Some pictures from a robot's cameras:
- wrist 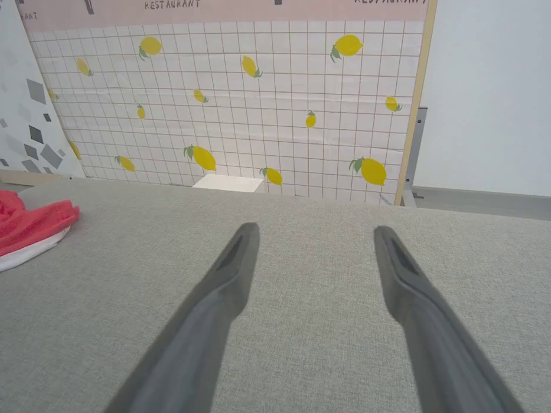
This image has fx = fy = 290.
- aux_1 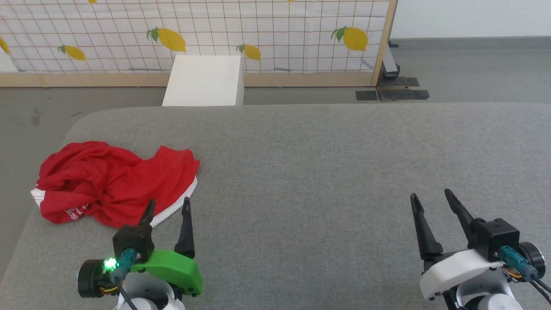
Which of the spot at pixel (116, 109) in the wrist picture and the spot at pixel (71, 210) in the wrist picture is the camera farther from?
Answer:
The spot at pixel (116, 109) in the wrist picture
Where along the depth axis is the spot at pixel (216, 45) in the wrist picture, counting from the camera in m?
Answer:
About 0.860m
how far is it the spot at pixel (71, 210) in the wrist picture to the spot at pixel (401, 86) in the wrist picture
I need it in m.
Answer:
About 0.775m
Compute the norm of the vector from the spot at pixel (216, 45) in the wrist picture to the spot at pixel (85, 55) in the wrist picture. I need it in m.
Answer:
About 0.476m
